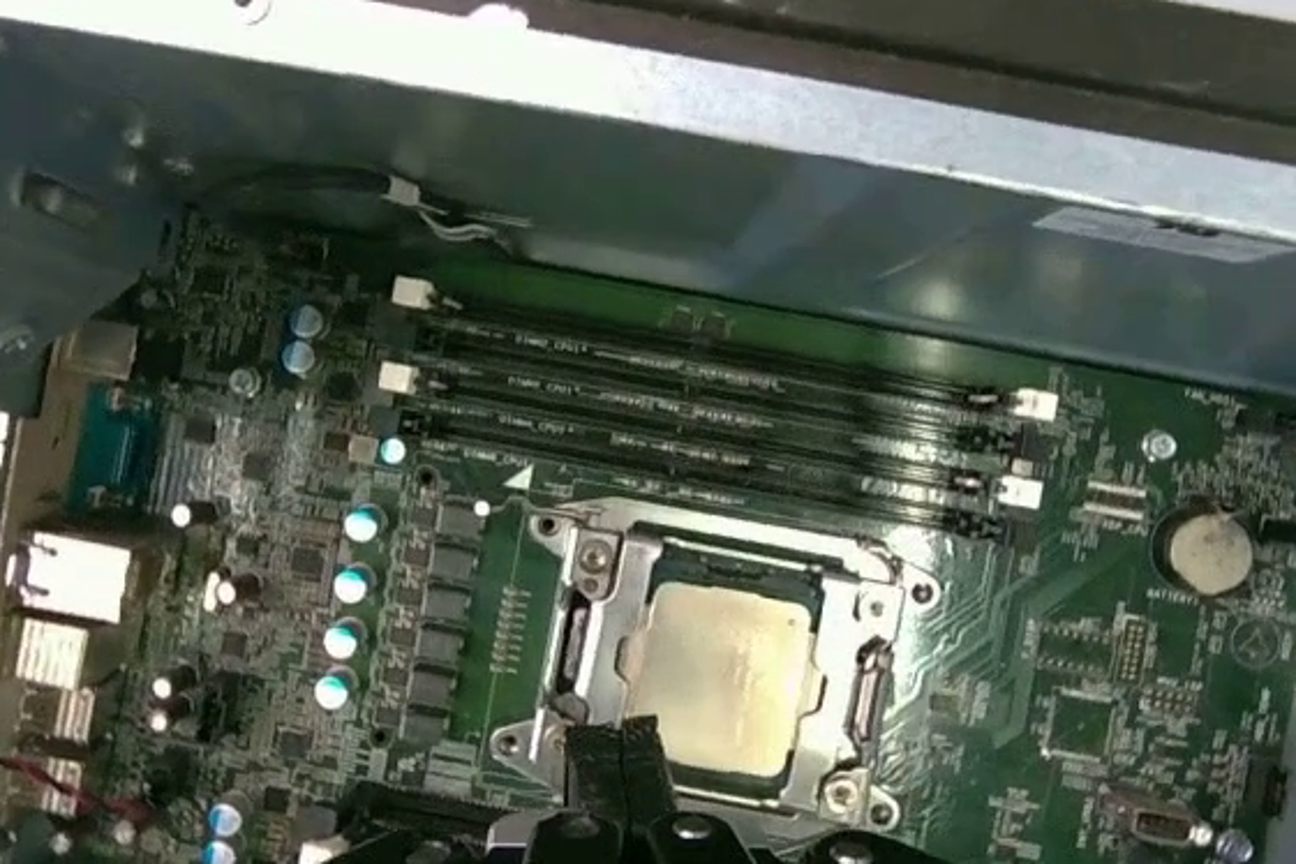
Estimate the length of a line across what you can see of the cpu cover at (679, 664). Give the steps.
True span: about 8.2 cm
Edge pixels: (548, 641), (882, 701)
Span in pixels = sqrt((882 - 548)^2 + (701 - 641)^2) = 339 px
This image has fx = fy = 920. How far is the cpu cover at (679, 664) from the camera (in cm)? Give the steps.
Distance = focal length * true span / span in pixels = 920 * 8.2 / 339 = 22.3 cm
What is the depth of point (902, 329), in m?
0.224
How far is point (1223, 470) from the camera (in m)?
0.226
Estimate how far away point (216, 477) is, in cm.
23.0
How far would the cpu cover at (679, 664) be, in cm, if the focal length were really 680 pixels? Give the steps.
Distance = focal length * true span / span in pixels = 680 * 8.2 / 339 = 16.4 cm
